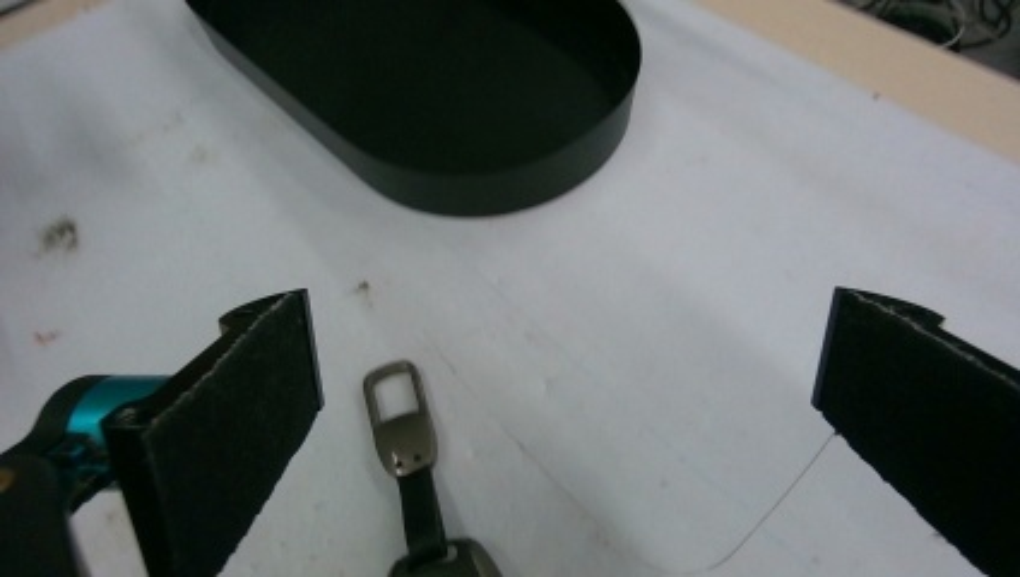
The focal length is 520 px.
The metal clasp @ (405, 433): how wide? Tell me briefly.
It measures about 0.021 metres.

